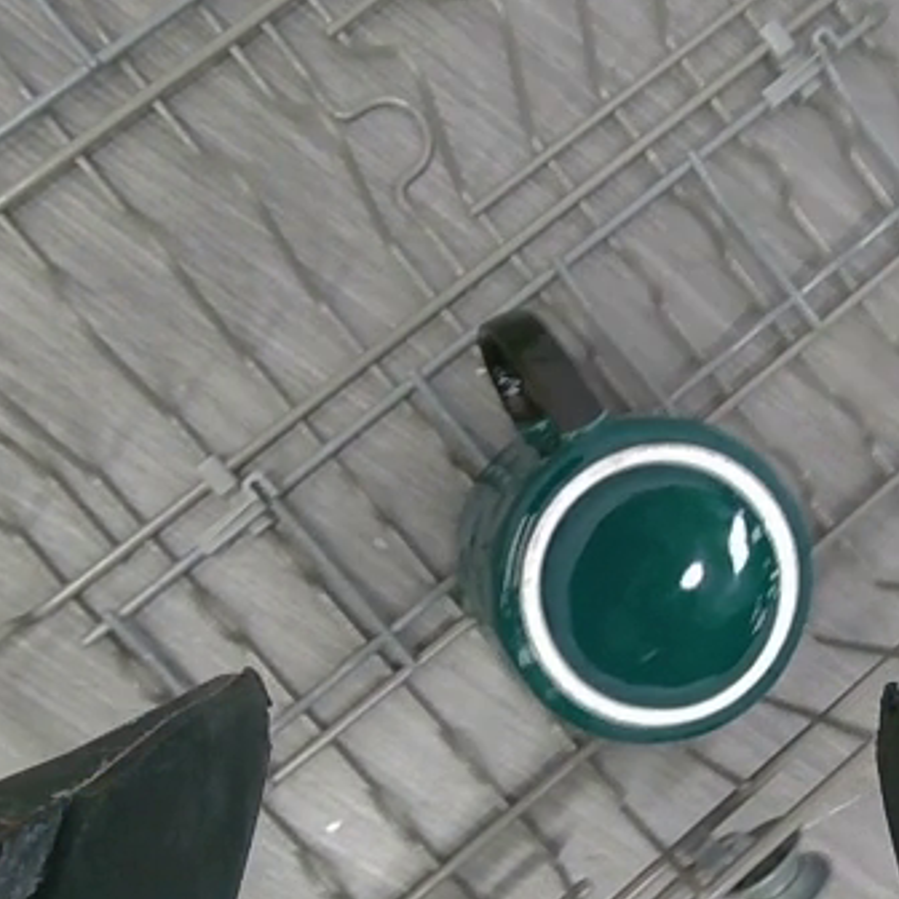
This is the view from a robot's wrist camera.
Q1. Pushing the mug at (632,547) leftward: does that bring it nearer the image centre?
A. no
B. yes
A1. B. yes

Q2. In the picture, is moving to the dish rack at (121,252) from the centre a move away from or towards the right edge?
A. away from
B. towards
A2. A. away from

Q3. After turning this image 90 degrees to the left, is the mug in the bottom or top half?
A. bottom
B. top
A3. B. top

